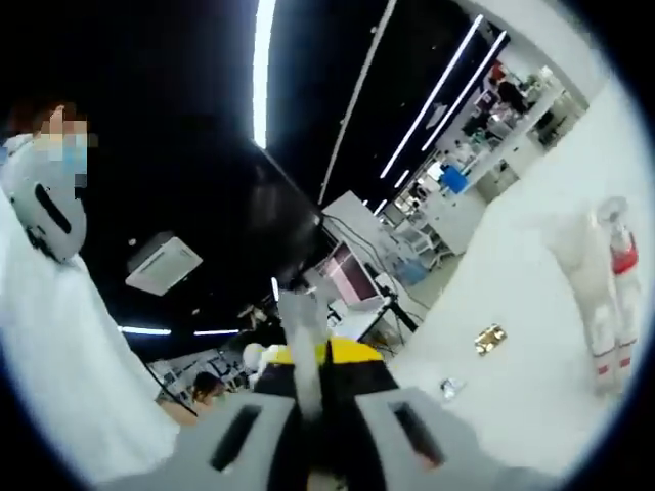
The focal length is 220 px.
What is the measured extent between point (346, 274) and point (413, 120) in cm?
489.9

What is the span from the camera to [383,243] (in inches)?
164.19

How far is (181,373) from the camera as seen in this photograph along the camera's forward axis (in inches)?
142.85

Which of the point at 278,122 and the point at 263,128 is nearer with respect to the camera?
the point at 263,128

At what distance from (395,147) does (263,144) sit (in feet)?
12.756

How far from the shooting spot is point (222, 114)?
5.036 feet

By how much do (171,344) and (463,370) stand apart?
5810 mm

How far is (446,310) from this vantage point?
1.754ft

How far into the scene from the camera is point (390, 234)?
390.5 cm

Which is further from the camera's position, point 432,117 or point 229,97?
point 432,117

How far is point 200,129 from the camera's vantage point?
149.6 centimetres

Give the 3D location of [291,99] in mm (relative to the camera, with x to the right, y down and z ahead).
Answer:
(-387, -1617, 1988)

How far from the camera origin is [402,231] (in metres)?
3.561

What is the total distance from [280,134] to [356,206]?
3065 mm

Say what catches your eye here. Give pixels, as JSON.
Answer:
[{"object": "thin pale strip", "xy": [301, 338]}, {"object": "bottles", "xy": [604, 297]}]

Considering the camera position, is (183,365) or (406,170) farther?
(406,170)

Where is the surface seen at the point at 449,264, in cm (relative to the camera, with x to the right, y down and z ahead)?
(187.1, 30.8, 284.6)

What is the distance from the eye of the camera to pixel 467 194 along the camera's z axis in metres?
2.254
